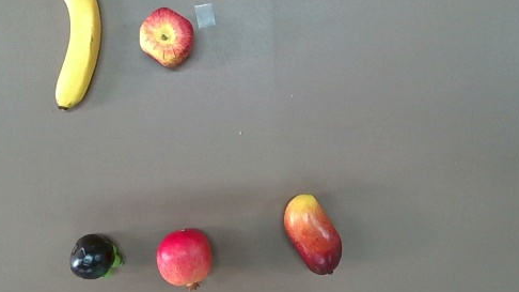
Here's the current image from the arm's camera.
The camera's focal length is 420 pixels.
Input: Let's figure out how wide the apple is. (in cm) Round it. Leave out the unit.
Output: 7
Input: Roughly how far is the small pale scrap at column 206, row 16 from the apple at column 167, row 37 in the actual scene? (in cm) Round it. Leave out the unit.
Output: 8
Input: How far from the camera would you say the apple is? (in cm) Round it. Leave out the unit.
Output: 52
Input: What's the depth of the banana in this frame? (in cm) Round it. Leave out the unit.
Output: 53
